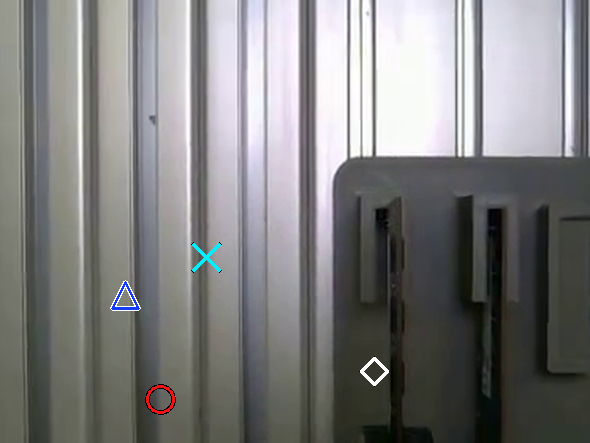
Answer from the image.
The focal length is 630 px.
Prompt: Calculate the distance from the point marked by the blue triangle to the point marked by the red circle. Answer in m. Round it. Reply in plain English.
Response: The estimated distance from the point marked by the red circle to the point marked by the blue triangle is 0.04 meters.

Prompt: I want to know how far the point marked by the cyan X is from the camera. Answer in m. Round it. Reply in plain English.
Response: The distance between the lens and the point marked by the cyan X is 0.23 meters.

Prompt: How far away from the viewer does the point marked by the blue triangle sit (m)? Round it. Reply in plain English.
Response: The point marked by the blue triangle lies at roughly 0.23 meters from the camera.

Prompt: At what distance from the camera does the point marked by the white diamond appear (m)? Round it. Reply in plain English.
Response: The point marked by the white diamond sits 0.22 meters from the camera.

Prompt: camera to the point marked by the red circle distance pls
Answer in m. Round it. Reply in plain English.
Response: The depth at the point marked by the red circle is 0.23 meters.

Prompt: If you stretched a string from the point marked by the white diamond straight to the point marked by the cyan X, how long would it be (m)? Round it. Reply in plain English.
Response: In the real scene, the point marked by the white diamond and the point marked by the cyan X are separated by 0.07 meters, point to point.

